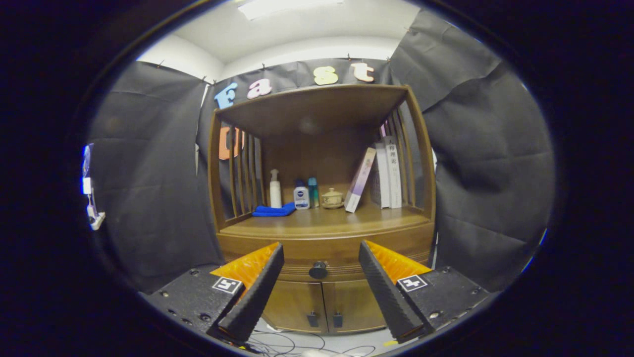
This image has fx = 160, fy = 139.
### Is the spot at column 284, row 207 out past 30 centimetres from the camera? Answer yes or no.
Yes.

